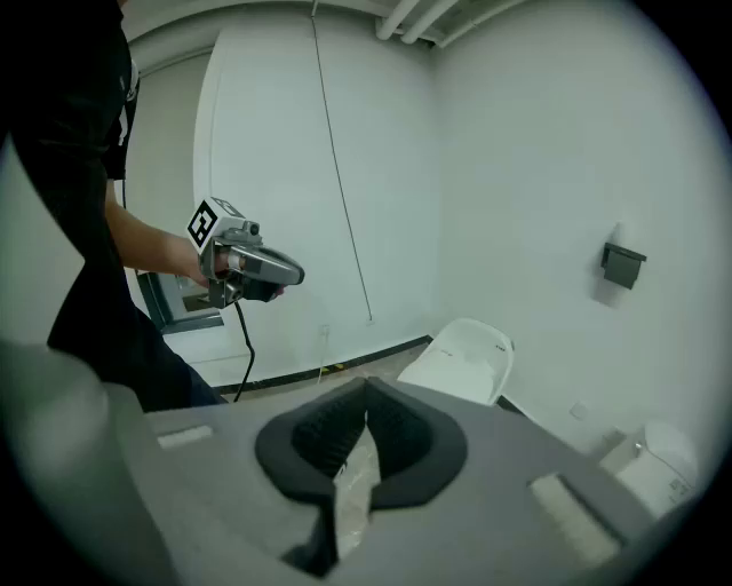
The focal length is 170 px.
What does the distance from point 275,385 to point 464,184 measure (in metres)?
1.974

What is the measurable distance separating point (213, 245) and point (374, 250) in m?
1.018

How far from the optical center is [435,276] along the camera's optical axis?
1411mm

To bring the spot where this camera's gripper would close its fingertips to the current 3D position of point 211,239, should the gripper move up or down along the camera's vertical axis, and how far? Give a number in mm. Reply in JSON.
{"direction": "up", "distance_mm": 127}

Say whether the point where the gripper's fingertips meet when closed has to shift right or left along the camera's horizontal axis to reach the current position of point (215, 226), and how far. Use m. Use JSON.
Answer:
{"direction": "left", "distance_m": 0.200}

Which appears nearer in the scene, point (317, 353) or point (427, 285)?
point (317, 353)

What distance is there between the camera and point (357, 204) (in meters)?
1.004

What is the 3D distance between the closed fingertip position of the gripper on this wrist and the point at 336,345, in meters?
1.221

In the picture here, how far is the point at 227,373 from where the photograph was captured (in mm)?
1012

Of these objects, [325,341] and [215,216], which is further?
[325,341]

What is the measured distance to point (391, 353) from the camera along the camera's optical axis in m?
1.499

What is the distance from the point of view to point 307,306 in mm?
1090

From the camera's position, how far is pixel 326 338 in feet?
3.976

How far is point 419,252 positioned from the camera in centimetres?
128.2

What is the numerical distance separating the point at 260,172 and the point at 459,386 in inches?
58.04

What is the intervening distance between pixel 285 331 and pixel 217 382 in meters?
0.748

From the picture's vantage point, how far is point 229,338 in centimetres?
95.8

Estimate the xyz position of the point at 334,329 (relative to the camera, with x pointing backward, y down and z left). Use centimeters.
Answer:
(-121.4, 25.8, 23.4)

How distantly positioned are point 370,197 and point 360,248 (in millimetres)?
336

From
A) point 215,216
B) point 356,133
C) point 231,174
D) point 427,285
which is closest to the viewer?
point 215,216

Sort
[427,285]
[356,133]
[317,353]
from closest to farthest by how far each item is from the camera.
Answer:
[356,133]
[317,353]
[427,285]

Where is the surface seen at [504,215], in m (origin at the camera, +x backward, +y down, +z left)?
(-0.783, -0.439, -0.780)

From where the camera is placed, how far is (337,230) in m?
1.018

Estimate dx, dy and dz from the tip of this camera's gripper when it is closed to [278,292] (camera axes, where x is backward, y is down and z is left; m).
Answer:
(-0.164, -0.054, 0.141)

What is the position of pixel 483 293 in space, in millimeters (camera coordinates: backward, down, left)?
(-1020, 3, -765)

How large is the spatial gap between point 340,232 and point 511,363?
1.164 metres

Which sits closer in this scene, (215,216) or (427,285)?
(215,216)
